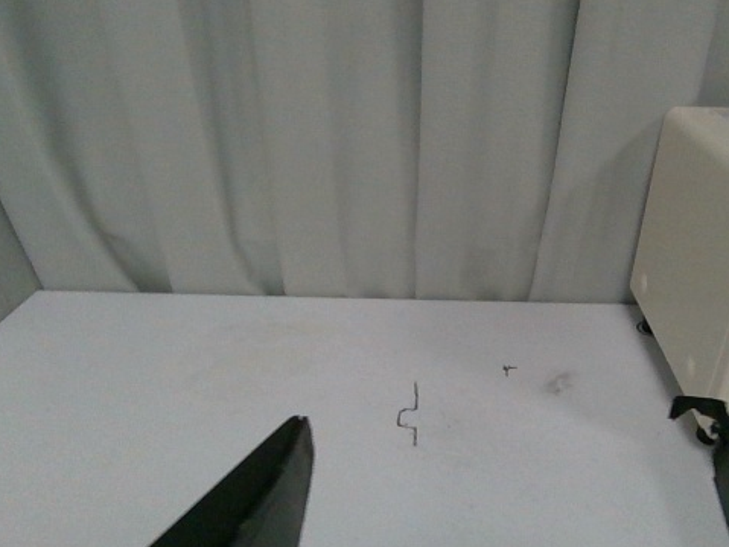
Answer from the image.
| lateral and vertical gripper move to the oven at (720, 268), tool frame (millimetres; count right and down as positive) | +170, +114 |
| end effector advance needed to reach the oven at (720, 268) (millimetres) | 270 |
